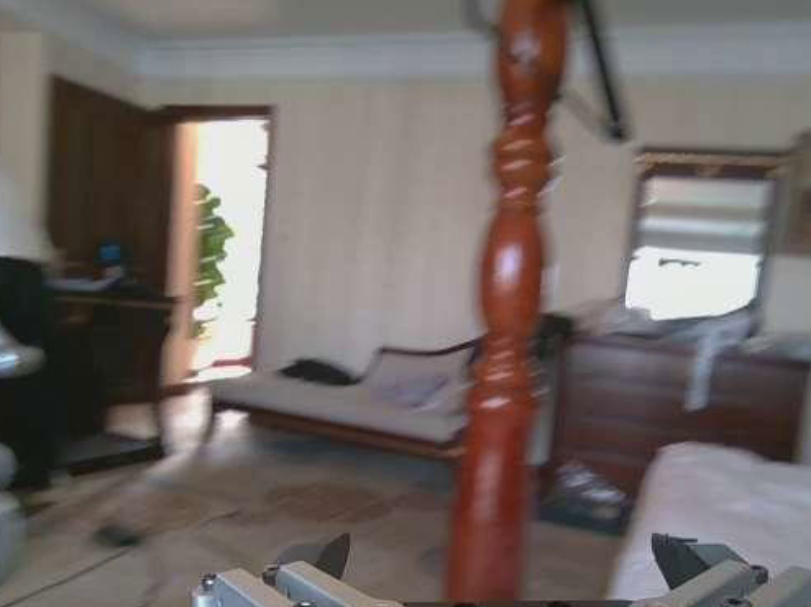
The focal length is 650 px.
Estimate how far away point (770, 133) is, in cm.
325.7
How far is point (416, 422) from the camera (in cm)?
319.6
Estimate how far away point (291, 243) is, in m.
4.18
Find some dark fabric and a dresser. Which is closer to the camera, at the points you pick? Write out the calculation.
Dark fabric: pixel (10, 409), depth ≈ 227.4 cm
Dresser: pixel (623, 384), depth ≈ 314.9 cm
Depths: 227.4 < 314.9
Answer: dark fabric
